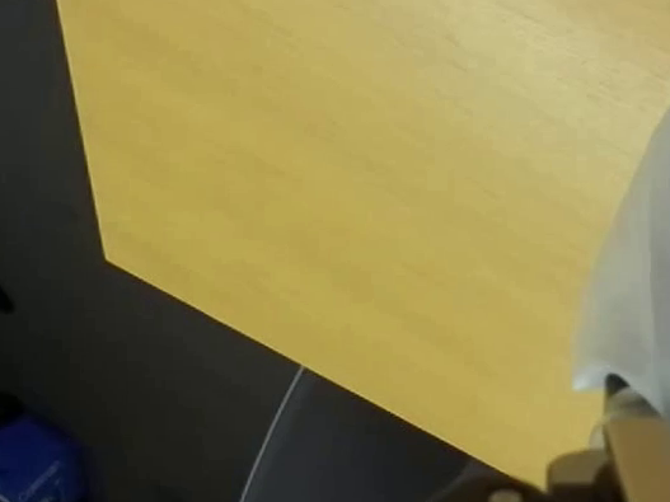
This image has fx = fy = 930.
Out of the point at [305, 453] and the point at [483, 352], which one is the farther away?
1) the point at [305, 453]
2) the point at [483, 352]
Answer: 1) the point at [305, 453]
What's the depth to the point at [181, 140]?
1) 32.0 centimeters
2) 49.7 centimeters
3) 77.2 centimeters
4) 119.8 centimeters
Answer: 3) 77.2 centimeters
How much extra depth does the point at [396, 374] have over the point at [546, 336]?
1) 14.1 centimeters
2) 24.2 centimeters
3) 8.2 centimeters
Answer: 1) 14.1 centimeters
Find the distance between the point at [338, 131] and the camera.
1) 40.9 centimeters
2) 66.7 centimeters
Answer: 2) 66.7 centimeters
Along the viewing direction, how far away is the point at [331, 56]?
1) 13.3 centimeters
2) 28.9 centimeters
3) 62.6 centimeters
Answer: 3) 62.6 centimeters
